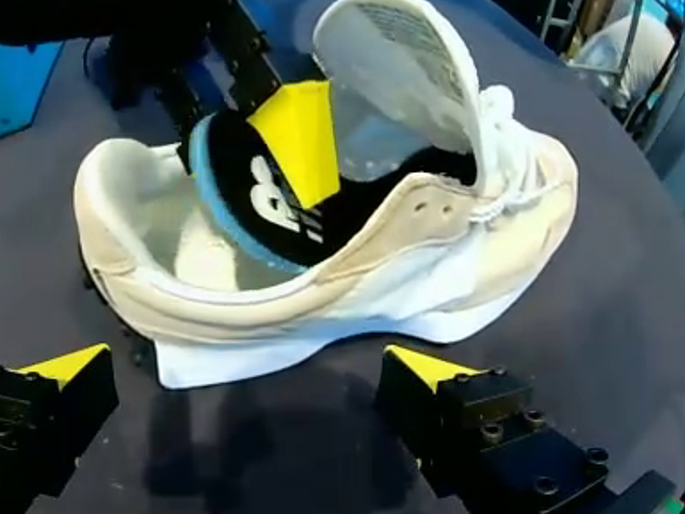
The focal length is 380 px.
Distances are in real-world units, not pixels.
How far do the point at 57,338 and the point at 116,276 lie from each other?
5.09 inches

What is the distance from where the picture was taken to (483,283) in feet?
0.579

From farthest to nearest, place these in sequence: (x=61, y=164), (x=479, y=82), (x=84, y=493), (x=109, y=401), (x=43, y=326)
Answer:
(x=479, y=82) → (x=61, y=164) → (x=43, y=326) → (x=84, y=493) → (x=109, y=401)

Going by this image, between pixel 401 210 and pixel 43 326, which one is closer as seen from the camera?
pixel 401 210

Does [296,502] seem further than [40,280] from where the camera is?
No

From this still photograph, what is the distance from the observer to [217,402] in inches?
7.07

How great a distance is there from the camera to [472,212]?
0.130m

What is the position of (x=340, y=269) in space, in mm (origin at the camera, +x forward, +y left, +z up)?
(122, 0, -4)

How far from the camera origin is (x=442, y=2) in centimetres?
43.4

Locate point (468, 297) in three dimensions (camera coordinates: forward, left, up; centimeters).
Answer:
(17.8, -6.3, -2.1)

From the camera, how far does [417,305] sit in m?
0.164

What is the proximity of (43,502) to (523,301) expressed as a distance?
12.34 inches

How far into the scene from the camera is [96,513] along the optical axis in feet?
0.446

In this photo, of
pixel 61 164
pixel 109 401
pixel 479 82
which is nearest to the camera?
pixel 109 401

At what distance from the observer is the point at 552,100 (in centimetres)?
34.2

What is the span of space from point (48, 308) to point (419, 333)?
224mm

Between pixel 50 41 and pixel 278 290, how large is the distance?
5.13 inches

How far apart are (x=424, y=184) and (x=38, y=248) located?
10.02 inches

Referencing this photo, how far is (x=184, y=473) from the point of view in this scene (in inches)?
6.22

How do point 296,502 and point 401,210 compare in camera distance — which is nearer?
point 401,210

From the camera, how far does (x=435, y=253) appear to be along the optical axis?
0.451 ft

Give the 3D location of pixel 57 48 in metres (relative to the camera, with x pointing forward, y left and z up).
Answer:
(0.313, 0.341, 0.257)

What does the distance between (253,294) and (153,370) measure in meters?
0.107
